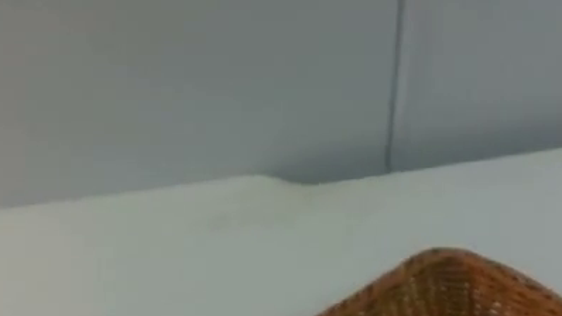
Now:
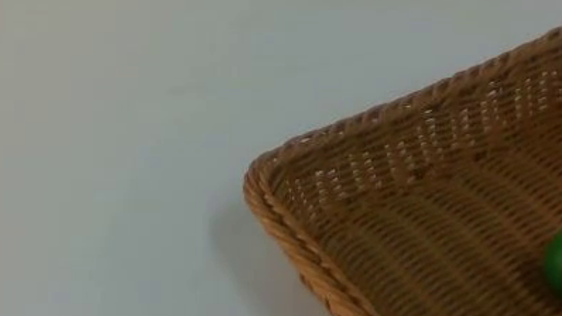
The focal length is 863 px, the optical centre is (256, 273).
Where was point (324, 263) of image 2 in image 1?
out of view
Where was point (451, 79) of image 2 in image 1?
[323, 315]
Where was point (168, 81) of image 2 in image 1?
out of view
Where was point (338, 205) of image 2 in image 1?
out of view
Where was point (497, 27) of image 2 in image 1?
[363, 244]
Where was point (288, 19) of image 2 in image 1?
[172, 247]
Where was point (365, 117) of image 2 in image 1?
out of view
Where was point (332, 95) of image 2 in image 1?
out of view
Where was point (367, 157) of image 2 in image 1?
out of view
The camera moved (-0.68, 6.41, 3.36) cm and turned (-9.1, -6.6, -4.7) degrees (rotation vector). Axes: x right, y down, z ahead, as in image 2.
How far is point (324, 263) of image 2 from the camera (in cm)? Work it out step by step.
In image 1: out of view, so can't triangulate
Estimated depth ~ 45.5 cm
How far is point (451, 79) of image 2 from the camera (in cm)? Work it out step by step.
In image 1: (323, 315)
Lens distortion: small
Without the rotation = (323, 315) rotated by (9.1, 6.6, 4.7) degrees = (427, 187)
Shift in y = 187 - 79 = 108 px
Pixels from centre = 187 - 273 = -86 px
Depth = (focal length * move down - pixels from centre * move ahead) / shift = (863 * 6.41 - (-86) * 3.36) / 108 = (5531.83 - (-288.96)) / 108 = 5820.79 / 108 = 53.9 cm
